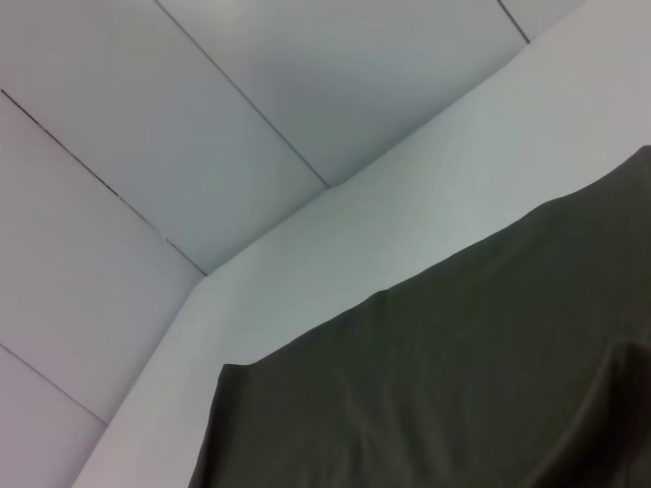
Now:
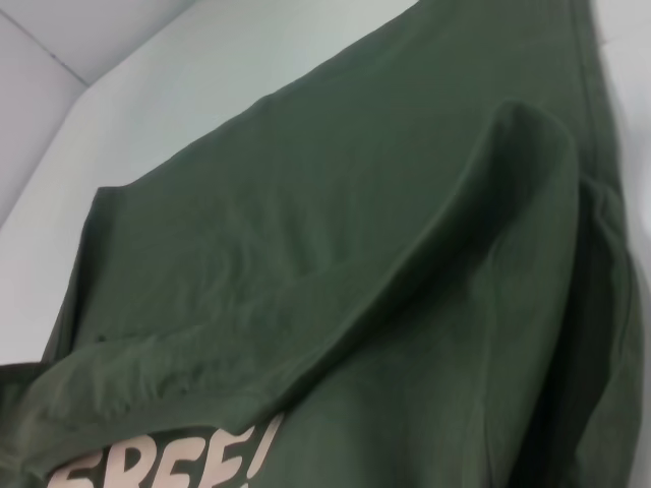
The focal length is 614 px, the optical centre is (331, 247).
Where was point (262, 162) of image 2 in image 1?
[379, 355]
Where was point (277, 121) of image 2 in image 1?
[391, 316]
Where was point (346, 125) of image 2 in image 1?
[459, 327]
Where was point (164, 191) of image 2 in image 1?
[284, 375]
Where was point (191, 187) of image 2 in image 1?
[310, 373]
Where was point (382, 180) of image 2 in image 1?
[498, 386]
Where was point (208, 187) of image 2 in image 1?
[326, 375]
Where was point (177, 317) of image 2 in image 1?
out of view
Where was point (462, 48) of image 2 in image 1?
[567, 264]
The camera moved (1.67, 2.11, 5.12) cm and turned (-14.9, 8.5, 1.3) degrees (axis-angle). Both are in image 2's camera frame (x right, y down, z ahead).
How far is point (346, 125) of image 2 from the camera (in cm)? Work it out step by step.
In image 1: (459, 327)
Lens distortion: small
Without the rotation = (459, 327) rotated by (14.9, -8.5, -1.3) degrees = (366, 164)
Parallax in y = 164 - 125 = 39 px
Pixels from centre = 164 - 247 = -83 px
Depth = (focal length × move down - pixels from centre × move ahead) / parallax = (614 × 2.11 - (-83) × 5.12) / 39 = (1295.54 - (-424.96)) / 39 = 1720.5 / 39 = 44.1 cm
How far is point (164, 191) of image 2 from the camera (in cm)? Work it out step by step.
In image 1: (284, 375)
Lens distortion: small
Without the rotation = (284, 375) rotated by (14.9, -8.5, -1.3) degrees = (193, 216)
Parallax in x = 193 - 164 = 29 px
Pixels from centre = 193 - 331 = -138 px
Depth = (focal length × move right - pixels from centre × move ahead) / parallax = (614 × 1.67 - (-138) × 5.12) / 29 = (1025.38 - (-706.56)) / 29 = 1731.94 / 29 = 59.7 cm
